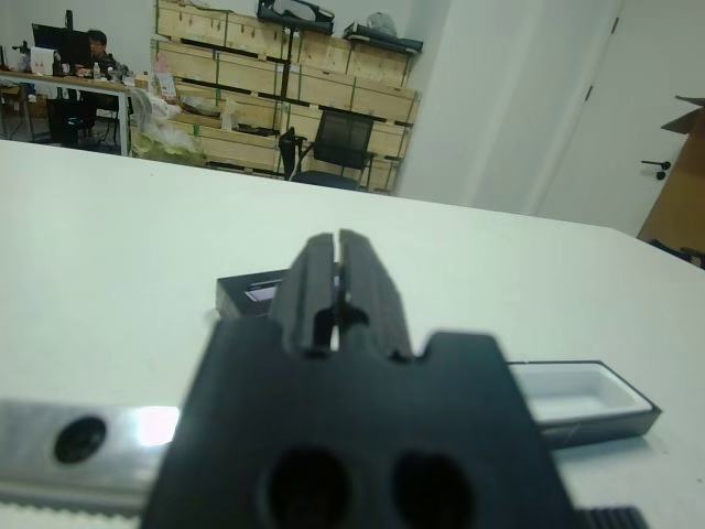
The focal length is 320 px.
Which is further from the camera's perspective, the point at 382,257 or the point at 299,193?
the point at 299,193

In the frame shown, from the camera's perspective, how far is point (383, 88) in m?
2.47

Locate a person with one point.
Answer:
(97, 45)

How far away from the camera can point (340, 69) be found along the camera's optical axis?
2.59 m

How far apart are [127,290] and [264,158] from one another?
2400 mm

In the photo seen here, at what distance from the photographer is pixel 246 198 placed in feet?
1.65

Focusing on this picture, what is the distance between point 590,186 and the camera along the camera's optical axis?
218.8 centimetres

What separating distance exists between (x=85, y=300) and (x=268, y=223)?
0.23 metres

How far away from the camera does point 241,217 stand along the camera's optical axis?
0.43 m

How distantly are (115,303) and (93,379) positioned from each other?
2.81 inches

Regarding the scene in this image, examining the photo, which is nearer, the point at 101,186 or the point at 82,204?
the point at 82,204

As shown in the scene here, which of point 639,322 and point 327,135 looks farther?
point 327,135

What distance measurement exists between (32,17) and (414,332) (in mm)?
4317

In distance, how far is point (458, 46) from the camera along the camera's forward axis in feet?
7.58

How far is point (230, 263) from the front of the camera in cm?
30.9

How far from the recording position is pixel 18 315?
0.20 meters

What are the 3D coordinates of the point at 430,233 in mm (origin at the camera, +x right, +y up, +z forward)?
(153, 52, 514)

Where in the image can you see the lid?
[259,291]

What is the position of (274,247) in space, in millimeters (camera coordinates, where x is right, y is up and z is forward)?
(-65, 21, 361)
